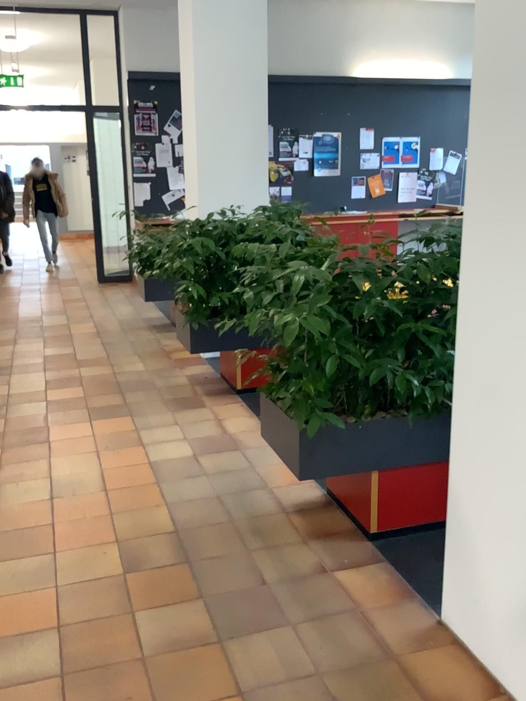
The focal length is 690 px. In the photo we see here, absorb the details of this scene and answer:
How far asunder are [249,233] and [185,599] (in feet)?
5.13

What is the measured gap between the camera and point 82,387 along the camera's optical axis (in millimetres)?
4742

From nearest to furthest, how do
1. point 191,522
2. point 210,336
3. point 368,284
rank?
point 368,284 → point 191,522 → point 210,336

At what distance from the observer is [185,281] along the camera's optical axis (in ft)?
15.1

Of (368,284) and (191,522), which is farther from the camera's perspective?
(191,522)

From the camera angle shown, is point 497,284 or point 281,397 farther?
point 281,397

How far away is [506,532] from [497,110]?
1.16m

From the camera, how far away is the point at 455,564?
7.41 ft

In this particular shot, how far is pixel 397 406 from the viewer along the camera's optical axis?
284cm

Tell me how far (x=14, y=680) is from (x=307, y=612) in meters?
0.96

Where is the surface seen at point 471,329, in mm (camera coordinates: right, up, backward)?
(611, 62, -2023)

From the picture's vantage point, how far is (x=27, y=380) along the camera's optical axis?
489cm

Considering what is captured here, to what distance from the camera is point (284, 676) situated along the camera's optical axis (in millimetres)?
2116

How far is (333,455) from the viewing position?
8.92 feet

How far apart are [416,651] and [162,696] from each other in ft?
2.64

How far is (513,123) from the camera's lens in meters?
1.77

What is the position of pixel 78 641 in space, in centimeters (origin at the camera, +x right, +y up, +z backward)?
(-60, -95, -228)

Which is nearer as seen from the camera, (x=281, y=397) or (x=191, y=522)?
(x=281, y=397)

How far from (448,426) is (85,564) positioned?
4.89ft

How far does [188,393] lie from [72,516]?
167 centimetres

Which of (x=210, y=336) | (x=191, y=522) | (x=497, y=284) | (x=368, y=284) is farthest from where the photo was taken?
(x=210, y=336)

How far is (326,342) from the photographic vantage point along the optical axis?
2575 mm

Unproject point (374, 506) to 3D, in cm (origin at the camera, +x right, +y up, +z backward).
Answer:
(47, -66, -293)
